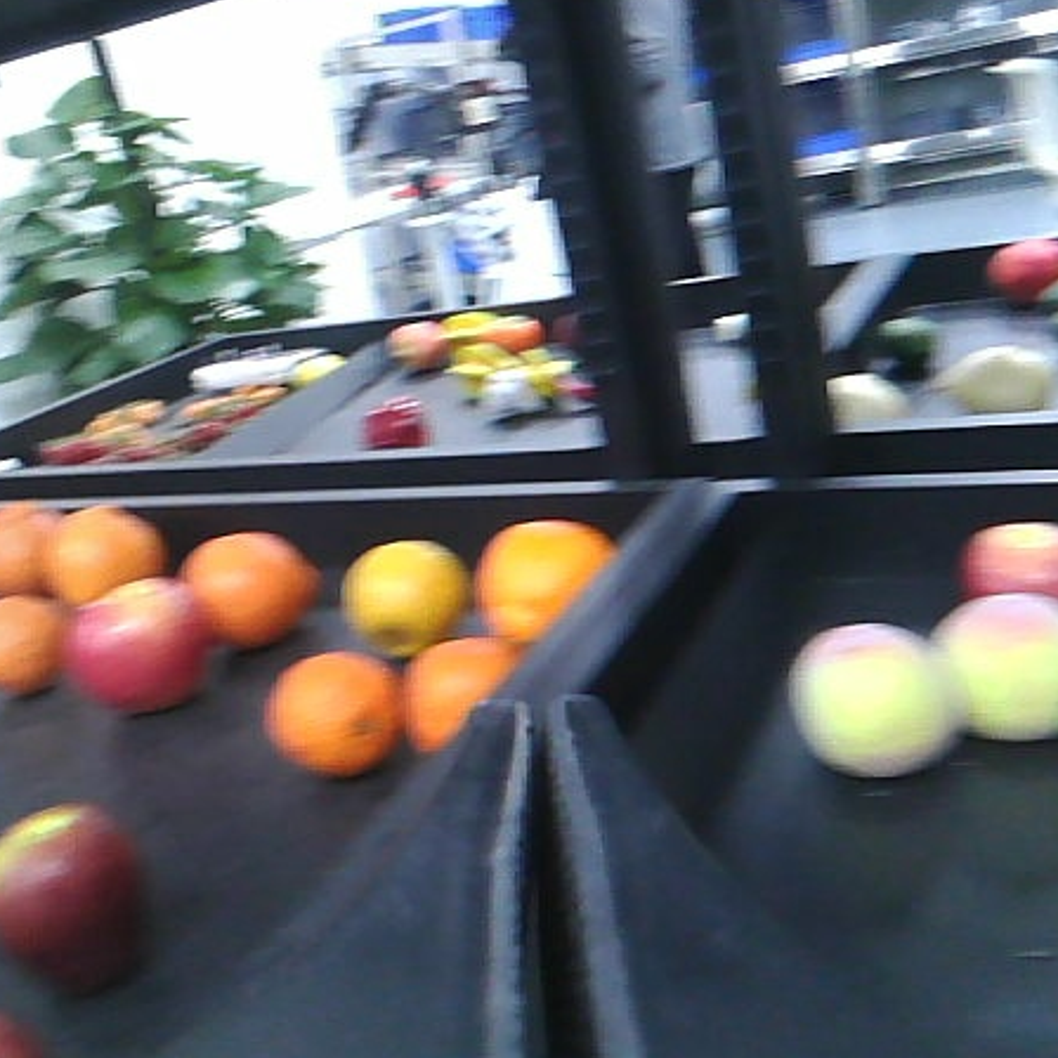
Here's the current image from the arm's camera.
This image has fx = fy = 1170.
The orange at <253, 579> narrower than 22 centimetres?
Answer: Yes
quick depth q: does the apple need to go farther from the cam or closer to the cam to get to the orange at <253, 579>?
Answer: farther
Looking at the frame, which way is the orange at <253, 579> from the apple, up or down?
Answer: up
